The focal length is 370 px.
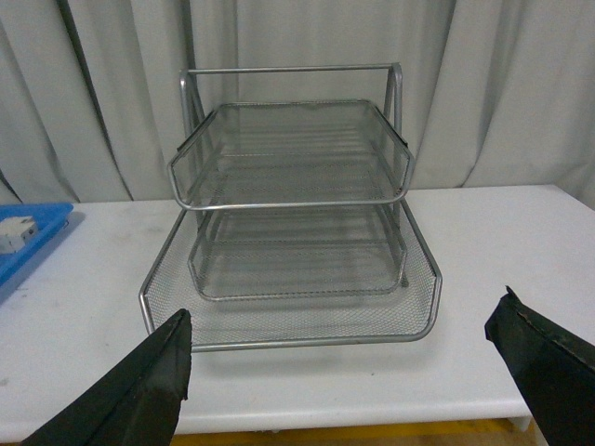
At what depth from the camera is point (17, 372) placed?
40.9 centimetres

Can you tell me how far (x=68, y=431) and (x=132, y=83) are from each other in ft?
2.149

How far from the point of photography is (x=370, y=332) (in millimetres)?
325

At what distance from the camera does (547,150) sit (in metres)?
0.687

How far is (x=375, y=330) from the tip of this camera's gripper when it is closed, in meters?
0.243

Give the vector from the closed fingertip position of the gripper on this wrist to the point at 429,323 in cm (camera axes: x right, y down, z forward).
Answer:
(10.1, 5.7, 20.3)

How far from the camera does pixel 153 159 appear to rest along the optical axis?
68.7 cm

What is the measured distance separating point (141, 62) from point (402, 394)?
604 millimetres

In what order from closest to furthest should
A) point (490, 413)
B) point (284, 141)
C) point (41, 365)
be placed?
point (490, 413)
point (41, 365)
point (284, 141)

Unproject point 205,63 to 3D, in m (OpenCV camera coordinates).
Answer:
(-0.148, -0.265, 0.594)

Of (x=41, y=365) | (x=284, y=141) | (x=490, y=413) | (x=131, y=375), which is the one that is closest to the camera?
(x=131, y=375)

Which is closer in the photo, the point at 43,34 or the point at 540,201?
the point at 43,34

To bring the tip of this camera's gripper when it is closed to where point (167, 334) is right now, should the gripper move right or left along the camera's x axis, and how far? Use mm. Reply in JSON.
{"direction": "left", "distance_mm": 38}

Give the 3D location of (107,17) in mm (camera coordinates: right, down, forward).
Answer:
(-288, -318, 554)

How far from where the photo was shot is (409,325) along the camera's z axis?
1.039ft

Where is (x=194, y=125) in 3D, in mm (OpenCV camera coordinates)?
(-147, -145, 526)

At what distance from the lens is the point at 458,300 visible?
18.99 inches

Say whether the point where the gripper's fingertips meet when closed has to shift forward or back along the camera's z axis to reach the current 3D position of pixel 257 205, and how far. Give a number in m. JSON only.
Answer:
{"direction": "forward", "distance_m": 0.283}

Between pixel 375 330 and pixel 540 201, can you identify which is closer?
pixel 375 330

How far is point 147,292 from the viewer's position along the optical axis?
1.054ft

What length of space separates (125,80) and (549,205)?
0.781m

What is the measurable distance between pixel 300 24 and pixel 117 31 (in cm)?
28.3

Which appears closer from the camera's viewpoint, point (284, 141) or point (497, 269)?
point (497, 269)

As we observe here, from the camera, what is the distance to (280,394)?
37.3 centimetres

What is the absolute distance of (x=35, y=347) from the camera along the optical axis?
43.7 cm

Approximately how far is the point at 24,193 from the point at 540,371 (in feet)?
2.854

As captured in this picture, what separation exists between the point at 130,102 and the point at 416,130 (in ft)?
1.655
